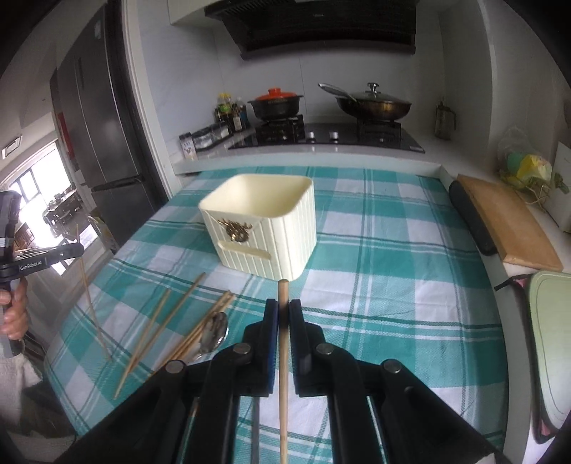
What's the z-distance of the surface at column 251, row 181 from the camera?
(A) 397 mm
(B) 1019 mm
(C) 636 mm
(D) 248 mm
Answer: (A)
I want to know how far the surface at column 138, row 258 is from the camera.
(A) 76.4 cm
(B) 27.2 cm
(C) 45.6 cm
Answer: (C)
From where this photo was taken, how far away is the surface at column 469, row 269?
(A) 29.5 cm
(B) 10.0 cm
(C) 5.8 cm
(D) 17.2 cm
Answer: (A)
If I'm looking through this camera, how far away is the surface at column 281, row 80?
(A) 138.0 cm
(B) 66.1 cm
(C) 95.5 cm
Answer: (C)
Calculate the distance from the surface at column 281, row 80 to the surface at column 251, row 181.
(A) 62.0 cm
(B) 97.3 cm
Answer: (B)
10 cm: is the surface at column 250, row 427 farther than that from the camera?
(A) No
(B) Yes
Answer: (B)
